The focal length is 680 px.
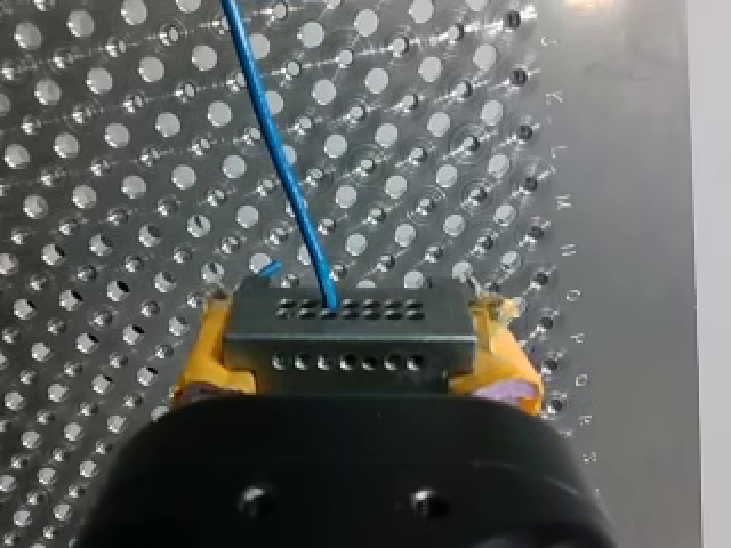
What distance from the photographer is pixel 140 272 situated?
0.278 metres

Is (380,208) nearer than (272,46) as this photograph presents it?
No

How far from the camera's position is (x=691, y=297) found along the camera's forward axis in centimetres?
28.8

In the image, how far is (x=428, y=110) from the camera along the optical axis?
259mm

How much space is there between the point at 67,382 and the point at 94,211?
80 mm

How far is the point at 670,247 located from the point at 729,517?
0.512 feet

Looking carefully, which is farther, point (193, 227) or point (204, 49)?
point (193, 227)

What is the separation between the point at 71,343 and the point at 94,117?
0.317ft

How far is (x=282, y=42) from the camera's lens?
25.0 centimetres

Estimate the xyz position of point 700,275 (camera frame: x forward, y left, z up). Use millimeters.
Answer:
(297, -142, -1)

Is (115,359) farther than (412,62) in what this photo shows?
Yes

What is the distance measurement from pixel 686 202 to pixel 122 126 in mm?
220

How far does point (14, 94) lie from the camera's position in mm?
253

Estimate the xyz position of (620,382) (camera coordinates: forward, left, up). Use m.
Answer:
(0.301, -0.111, -0.047)

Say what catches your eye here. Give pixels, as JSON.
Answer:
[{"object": "blue cable", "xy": [282, 172]}, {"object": "connector", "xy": [346, 327]}]

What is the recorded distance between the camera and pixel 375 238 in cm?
27.6

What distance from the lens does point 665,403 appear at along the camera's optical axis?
0.305 meters

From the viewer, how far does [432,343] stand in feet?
0.409
